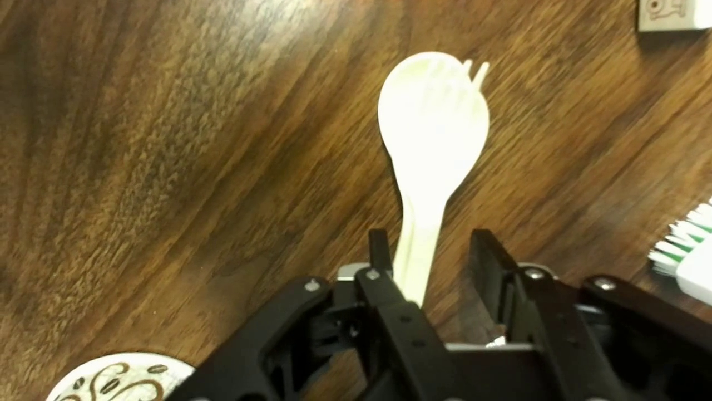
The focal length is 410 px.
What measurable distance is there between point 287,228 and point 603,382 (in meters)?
0.134

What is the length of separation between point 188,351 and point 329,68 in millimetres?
149

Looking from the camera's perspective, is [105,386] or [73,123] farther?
[105,386]

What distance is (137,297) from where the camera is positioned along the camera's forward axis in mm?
187

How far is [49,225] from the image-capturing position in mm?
171

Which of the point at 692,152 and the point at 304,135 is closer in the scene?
the point at 304,135

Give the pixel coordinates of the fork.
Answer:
(433, 128)

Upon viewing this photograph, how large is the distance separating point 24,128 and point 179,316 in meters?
0.099

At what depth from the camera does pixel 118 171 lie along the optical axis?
0.166m

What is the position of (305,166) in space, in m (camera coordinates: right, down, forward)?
(-0.023, -0.016, 0.173)

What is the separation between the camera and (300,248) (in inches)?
7.35

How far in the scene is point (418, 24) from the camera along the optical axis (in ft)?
0.519

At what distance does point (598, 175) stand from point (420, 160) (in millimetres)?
87

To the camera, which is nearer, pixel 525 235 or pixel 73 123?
pixel 73 123

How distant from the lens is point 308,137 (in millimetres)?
169

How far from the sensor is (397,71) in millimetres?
159

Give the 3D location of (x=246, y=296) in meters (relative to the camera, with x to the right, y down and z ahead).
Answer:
(-0.053, 0.044, 0.193)

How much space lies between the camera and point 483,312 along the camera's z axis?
0.211 meters
